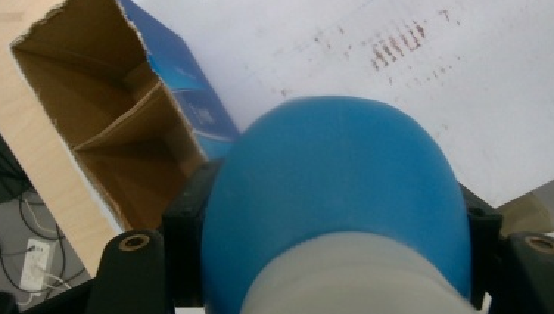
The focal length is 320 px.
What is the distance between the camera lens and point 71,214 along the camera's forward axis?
1.560ft

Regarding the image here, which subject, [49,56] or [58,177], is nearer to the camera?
[49,56]

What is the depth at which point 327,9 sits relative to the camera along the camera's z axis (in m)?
0.385

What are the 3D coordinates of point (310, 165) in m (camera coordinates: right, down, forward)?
(0.008, 0.002, 0.073)

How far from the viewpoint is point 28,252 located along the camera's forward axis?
1.228 m

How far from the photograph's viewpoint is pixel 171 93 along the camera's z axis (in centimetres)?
25.2

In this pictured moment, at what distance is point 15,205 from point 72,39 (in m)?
1.239

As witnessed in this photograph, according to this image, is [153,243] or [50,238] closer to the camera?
[153,243]

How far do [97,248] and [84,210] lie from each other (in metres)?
0.060

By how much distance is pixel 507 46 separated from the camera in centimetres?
36.4

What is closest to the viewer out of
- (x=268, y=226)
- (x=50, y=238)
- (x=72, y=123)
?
(x=268, y=226)

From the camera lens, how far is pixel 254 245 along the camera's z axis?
0.227 ft

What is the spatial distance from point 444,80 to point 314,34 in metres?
0.164

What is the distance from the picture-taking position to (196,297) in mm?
79

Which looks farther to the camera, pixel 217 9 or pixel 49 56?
pixel 217 9

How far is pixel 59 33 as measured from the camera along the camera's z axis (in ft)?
0.930

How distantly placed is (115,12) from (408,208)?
33.0 centimetres

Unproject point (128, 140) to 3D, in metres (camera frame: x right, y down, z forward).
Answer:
(-0.149, -0.016, 0.326)

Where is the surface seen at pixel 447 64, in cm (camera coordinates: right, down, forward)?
(20.2, -11.0, 37.4)

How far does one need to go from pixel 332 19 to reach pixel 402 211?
14.31 inches

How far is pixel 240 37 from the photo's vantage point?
0.402 m

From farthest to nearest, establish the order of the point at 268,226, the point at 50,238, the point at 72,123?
the point at 50,238, the point at 72,123, the point at 268,226

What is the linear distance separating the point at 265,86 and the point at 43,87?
0.227 m
